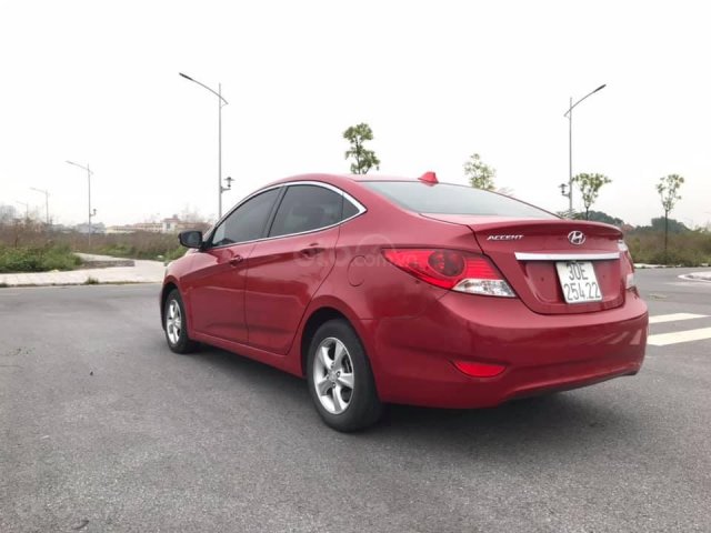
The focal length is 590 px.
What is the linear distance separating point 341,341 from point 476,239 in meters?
0.98

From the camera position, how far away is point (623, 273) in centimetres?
349

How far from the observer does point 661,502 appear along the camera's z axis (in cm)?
256

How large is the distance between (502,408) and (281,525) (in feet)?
6.72

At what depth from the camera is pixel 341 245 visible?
347cm

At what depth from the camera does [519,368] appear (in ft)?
9.36

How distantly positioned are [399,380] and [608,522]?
3.70 feet

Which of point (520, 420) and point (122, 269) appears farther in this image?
point (122, 269)

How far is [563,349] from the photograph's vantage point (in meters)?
2.95

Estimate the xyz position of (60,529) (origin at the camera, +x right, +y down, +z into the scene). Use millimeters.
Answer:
(-1174, 1046, 2344)

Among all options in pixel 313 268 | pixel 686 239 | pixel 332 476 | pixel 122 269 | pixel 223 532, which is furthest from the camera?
pixel 686 239

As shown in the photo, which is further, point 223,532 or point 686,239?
point 686,239

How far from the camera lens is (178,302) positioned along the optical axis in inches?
227

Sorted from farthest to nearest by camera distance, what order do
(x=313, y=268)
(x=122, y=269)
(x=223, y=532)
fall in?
(x=122, y=269) > (x=313, y=268) > (x=223, y=532)

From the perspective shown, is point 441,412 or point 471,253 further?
point 441,412

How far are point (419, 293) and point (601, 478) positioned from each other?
48.7 inches

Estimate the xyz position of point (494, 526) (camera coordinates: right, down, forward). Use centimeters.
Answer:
(56, 104, 236)

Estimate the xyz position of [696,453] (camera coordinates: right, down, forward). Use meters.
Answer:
(1.83, 1.01, 3.17)

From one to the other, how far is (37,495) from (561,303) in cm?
266

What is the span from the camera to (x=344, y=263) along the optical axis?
11.1 ft

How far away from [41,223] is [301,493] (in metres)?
26.0

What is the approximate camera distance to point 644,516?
243 centimetres

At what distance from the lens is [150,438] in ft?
11.1
